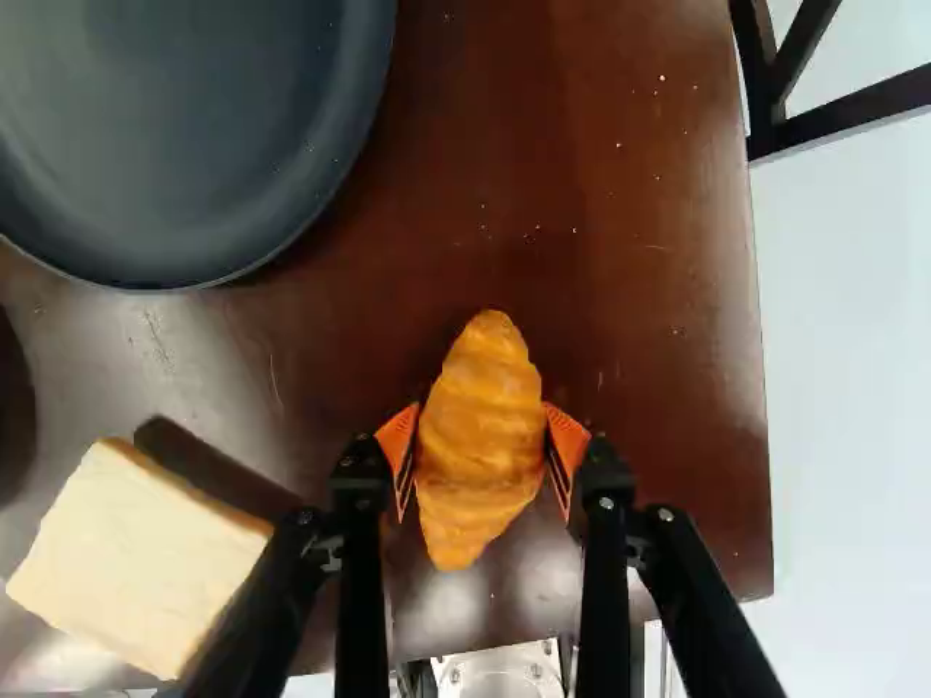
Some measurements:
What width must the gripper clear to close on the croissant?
The croissant is roughly 58 mm across.
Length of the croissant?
The actual length of the croissant is close to 131 mm.
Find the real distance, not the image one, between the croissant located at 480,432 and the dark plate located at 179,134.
The distance of the croissant located at 480,432 from the dark plate located at 179,134 is about 199 mm.
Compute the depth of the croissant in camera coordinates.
The range from the camera to the croissant is 152 mm.
